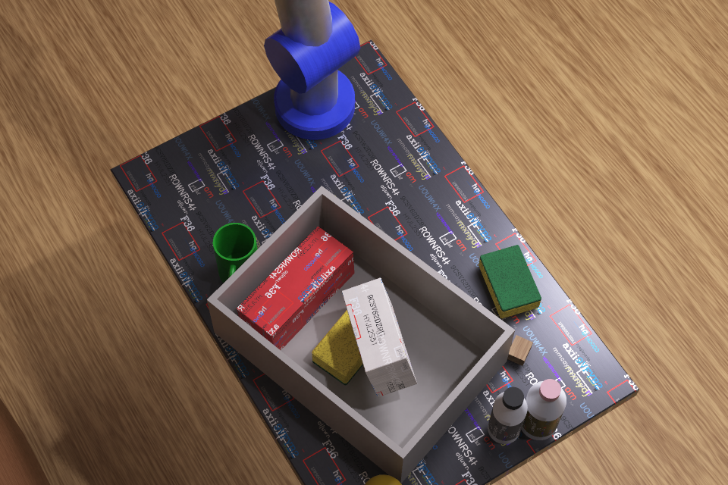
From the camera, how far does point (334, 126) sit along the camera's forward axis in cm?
217.9

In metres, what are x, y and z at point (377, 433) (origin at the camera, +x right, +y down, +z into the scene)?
(0.019, 0.271, 1.831)

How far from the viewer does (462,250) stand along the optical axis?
6.905ft

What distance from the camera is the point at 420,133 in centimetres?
221.0

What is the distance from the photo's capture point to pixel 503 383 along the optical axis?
199.6 centimetres

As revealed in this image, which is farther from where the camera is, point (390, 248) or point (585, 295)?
point (585, 295)

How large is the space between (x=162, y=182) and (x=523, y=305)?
2.082 ft

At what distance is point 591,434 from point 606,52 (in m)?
1.033

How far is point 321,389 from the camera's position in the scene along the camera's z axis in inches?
73.27

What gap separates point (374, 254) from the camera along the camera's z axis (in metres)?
2.044

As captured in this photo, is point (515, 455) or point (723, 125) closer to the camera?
point (515, 455)

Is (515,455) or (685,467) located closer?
(515,455)

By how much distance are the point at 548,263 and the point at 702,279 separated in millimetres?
358

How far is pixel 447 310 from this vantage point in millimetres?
2003

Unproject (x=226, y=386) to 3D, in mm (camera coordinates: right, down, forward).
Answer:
(-306, 319, 2866)

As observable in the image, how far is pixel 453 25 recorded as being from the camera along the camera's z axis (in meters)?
3.338

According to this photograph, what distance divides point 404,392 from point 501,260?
0.267 m
